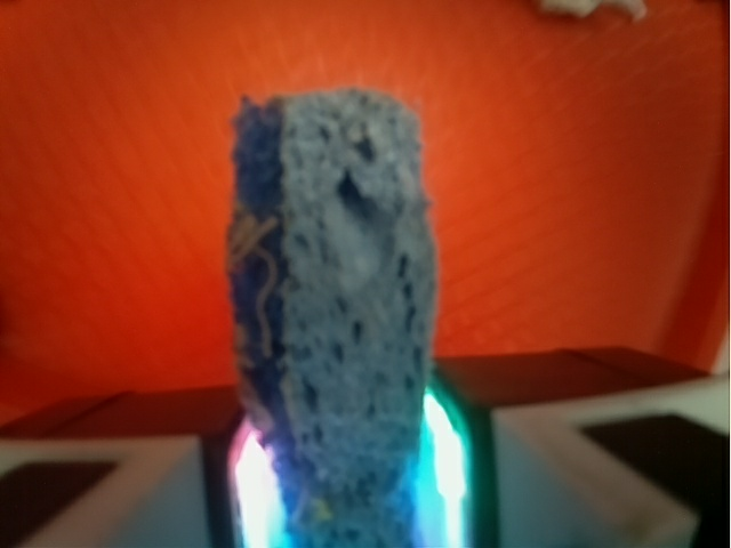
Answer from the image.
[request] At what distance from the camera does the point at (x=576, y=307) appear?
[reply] 5.4 inches.
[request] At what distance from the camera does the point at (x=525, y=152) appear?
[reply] 4.9 inches.
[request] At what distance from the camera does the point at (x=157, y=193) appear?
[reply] 4.5 inches.
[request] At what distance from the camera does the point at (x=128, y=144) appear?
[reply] 4.3 inches.
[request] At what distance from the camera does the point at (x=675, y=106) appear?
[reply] 5.0 inches.
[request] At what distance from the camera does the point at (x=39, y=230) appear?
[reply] 4.3 inches.
